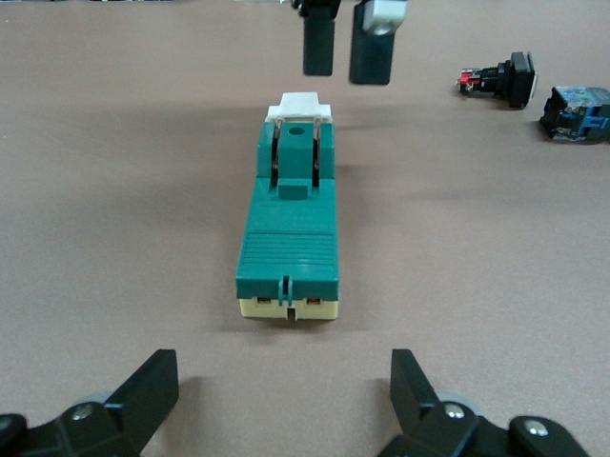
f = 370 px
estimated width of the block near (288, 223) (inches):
1.7
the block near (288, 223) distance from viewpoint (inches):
6.8
